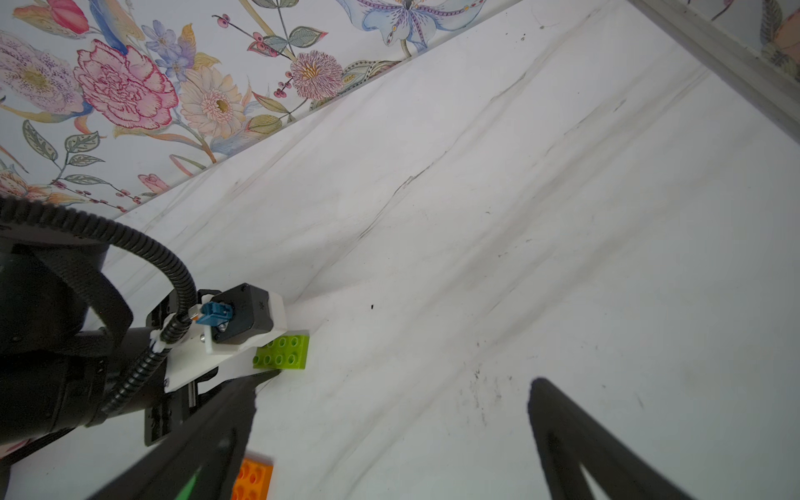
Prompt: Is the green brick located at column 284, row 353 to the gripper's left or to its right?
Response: left

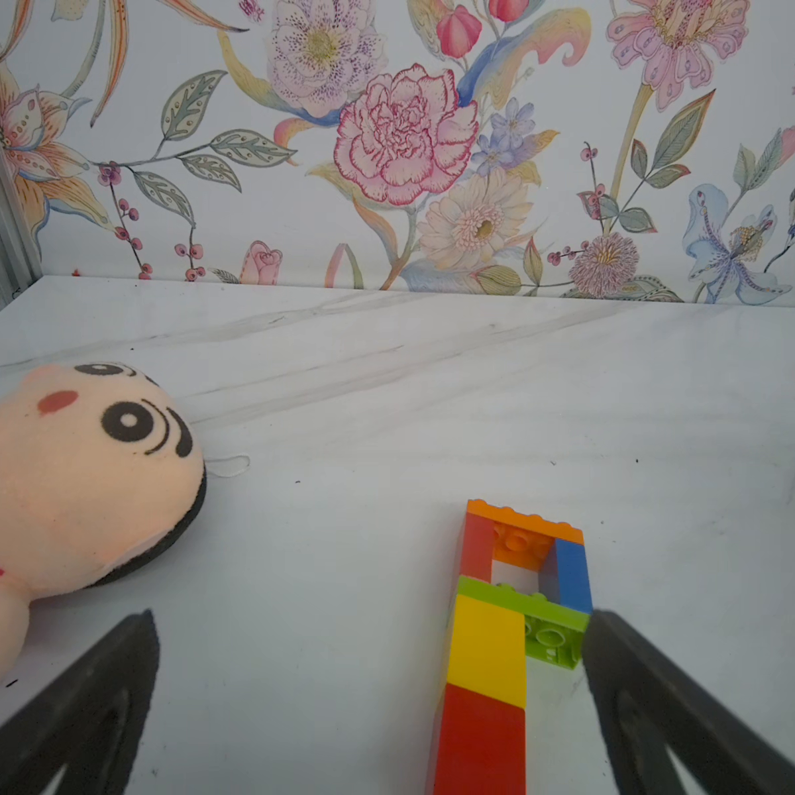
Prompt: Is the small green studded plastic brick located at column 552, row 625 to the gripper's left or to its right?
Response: right

